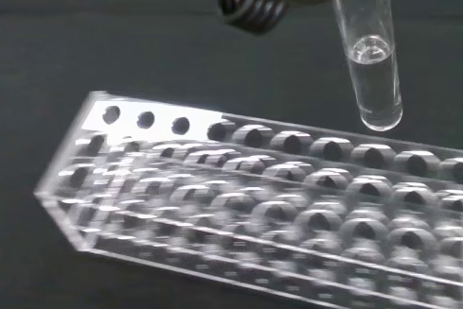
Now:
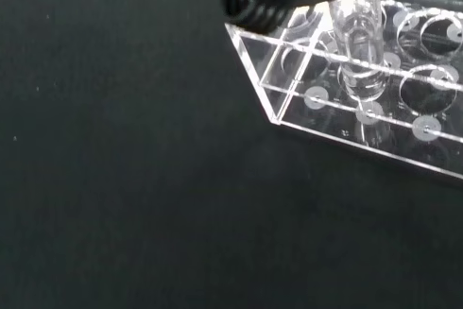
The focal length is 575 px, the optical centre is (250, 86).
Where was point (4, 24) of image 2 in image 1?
out of view
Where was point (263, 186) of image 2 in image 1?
[69, 294]
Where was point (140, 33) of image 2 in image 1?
out of view
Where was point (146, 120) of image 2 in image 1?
out of view
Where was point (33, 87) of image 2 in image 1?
out of view
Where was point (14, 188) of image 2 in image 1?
out of view
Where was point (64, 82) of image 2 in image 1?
out of view
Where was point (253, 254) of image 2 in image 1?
out of view
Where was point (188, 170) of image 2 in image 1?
[18, 288]
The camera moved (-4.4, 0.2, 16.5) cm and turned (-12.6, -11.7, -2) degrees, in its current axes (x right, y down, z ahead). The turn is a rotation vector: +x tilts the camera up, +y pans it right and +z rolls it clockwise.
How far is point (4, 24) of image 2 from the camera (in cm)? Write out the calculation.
Same point in image 1: out of view, so can't triangulate
Depth by eye ≈ 33.2 cm
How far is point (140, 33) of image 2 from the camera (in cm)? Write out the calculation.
Same point in image 1: out of view, so can't triangulate
Depth by eye ≈ 30.3 cm
